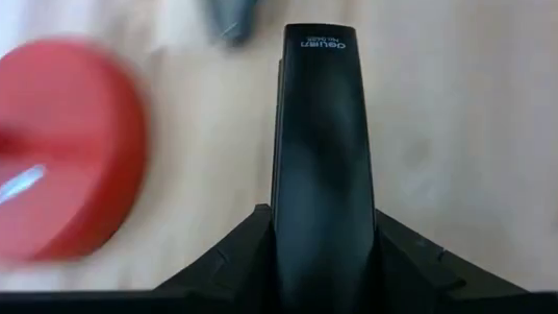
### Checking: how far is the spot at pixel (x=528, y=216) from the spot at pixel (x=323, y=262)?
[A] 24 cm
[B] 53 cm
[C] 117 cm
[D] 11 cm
D

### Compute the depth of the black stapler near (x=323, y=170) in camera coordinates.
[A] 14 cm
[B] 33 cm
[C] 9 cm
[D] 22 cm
C

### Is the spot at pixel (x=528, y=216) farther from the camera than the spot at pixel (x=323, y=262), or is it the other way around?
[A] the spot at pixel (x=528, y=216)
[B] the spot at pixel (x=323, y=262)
A

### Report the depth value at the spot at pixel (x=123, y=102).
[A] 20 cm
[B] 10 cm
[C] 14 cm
A

